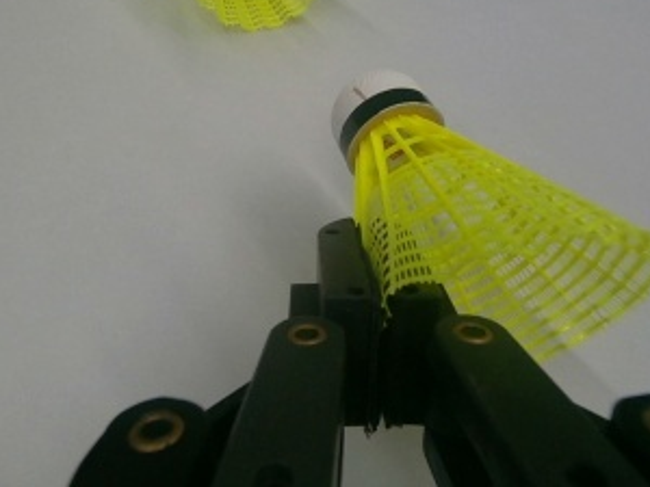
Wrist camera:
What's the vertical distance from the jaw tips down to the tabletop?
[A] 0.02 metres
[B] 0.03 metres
B

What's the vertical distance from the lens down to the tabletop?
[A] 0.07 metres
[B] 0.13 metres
B

